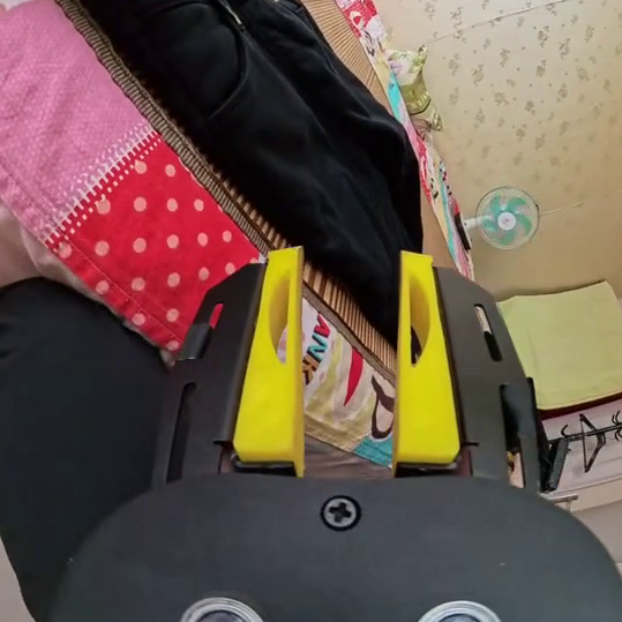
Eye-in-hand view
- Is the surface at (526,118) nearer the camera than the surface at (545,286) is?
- yes
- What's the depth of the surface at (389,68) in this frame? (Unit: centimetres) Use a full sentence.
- The camera sees the surface at (389,68) at a depth of 116.6 centimeters.
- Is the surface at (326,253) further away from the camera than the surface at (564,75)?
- no
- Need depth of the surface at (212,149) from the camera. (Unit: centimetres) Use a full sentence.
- The range from the camera to the surface at (212,149) is 23.1 centimeters.
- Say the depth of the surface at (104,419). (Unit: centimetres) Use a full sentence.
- The surface at (104,419) appears at a camera distance of 18.7 centimeters.
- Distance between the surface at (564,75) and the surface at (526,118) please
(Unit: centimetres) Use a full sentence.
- distance from the surface at (564,75) to the surface at (526,118) is roughly 36.9 centimeters
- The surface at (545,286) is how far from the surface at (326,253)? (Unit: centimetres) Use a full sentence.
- The real-world distance between the surface at (326,253) and the surface at (545,286) is approximately 300.5 centimeters.
